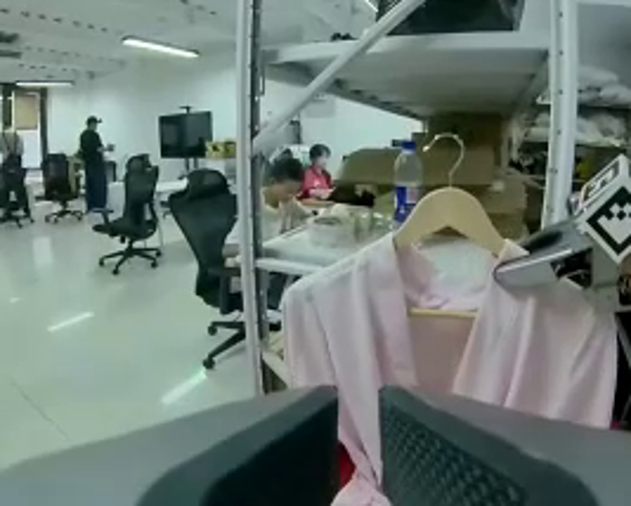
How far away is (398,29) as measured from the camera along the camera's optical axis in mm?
638

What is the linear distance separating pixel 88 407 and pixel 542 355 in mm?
2464

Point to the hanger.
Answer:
(452,216)

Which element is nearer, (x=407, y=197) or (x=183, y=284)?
(x=407, y=197)

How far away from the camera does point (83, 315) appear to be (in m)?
3.017

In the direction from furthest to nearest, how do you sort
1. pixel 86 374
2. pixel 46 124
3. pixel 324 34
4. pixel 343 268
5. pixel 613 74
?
pixel 46 124 → pixel 324 34 → pixel 613 74 → pixel 86 374 → pixel 343 268

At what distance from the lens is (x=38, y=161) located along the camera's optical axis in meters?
5.827

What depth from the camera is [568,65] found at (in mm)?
444

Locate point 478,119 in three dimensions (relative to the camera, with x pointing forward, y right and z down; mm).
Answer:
(1917, 990, -809)

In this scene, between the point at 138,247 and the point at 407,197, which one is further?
the point at 138,247

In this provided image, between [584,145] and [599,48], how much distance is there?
4.377 ft

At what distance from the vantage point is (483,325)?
1.338ft

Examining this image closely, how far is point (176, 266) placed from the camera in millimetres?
4116

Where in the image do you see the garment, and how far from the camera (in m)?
[523,344], 0.383 m

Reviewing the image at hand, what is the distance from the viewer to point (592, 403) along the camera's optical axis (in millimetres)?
364

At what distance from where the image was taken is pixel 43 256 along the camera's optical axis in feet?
14.063

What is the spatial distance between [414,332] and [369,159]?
677 mm

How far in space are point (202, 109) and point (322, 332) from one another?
549.1 centimetres

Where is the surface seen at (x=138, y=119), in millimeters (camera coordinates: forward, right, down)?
(5387, -2977, -2116)
